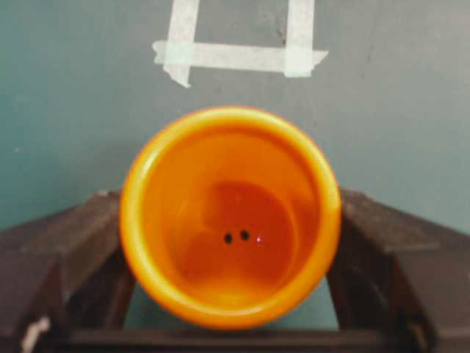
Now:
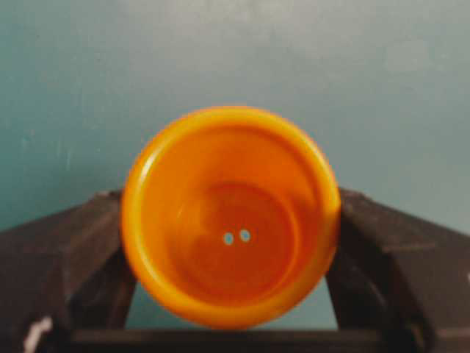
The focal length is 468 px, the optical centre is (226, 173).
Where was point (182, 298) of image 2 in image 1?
moved
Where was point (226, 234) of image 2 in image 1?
moved
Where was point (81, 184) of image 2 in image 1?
out of view
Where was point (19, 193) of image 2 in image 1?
out of view
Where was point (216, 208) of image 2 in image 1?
moved
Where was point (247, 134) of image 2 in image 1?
moved
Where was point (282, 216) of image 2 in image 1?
moved
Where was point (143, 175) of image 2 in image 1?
moved
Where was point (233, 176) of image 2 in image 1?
moved
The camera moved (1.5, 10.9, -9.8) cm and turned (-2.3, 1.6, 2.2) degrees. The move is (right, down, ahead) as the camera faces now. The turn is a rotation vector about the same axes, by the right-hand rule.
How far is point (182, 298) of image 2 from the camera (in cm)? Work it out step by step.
Match in image 1: it moved, so can't triangulate
Depth by eye ≈ 11.4 cm
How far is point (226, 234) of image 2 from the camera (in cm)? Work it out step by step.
Match in image 1: it moved, so can't triangulate
Depth by eye ≈ 15.7 cm
